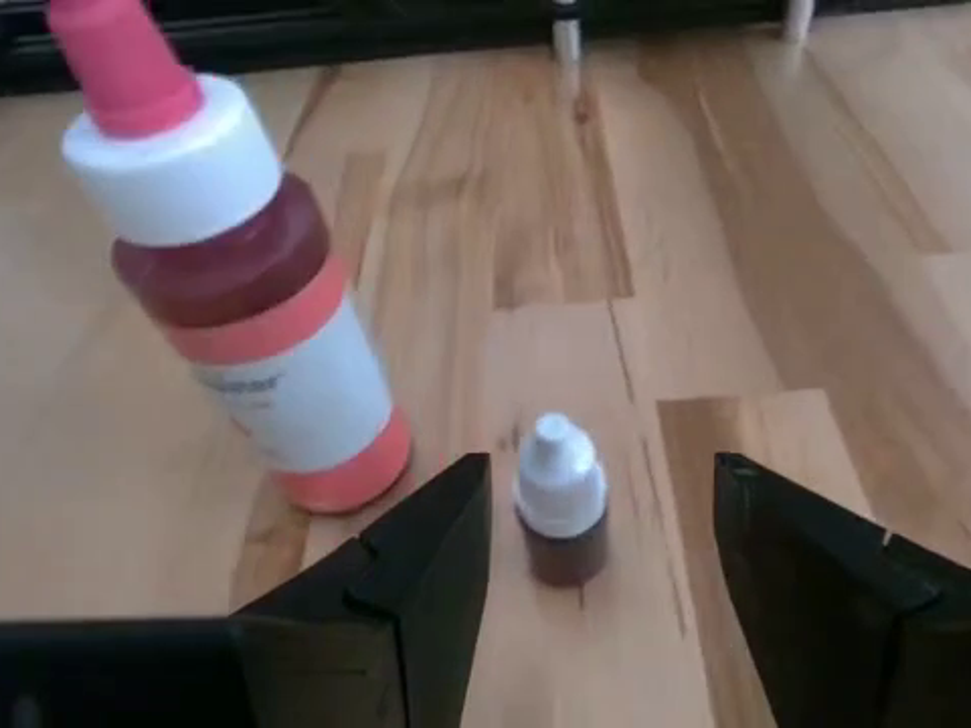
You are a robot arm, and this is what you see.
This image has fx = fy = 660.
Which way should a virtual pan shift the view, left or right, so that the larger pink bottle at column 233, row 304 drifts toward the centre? left
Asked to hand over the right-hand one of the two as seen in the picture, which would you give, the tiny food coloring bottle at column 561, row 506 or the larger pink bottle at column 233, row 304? the tiny food coloring bottle
